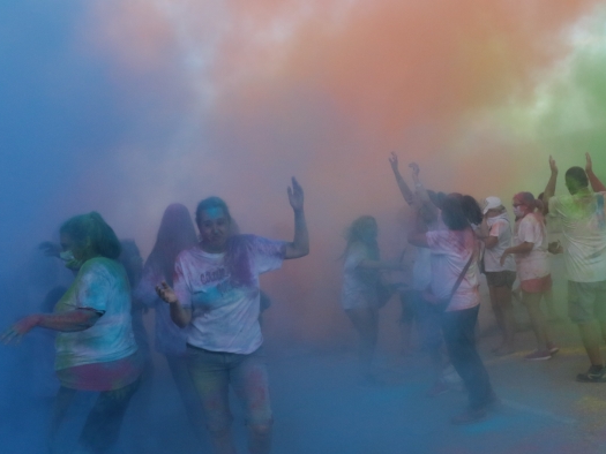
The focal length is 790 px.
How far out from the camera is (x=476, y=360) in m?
4.50

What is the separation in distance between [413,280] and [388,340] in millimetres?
2105

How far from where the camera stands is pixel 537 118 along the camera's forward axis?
9417 mm

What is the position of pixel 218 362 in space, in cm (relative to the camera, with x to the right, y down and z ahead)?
(-36, 59, 352)

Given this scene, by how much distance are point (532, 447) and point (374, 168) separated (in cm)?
534

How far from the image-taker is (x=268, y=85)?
27.7ft

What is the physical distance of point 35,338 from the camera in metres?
4.16

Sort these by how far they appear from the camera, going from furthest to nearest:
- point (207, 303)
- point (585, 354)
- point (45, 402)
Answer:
point (585, 354) > point (45, 402) > point (207, 303)

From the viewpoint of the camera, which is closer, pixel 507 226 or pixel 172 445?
pixel 172 445

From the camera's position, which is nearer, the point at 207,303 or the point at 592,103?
the point at 207,303

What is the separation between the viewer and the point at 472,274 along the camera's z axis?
14.8 feet

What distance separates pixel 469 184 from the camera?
953cm

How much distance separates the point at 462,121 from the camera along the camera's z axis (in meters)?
9.40

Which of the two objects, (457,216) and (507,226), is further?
(507,226)

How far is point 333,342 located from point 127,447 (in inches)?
139

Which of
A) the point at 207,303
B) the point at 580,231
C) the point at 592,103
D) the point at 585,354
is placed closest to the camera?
the point at 207,303

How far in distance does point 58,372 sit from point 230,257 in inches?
32.7

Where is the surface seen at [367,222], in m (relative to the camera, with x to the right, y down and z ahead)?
(0.47, -0.03, 5.76)

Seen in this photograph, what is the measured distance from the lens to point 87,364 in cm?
336

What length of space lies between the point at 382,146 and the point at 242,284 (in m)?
5.71

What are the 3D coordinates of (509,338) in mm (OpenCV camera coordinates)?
(1733, 938, 6508)

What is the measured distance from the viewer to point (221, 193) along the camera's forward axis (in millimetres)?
8114

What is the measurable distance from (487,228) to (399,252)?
2.10 metres
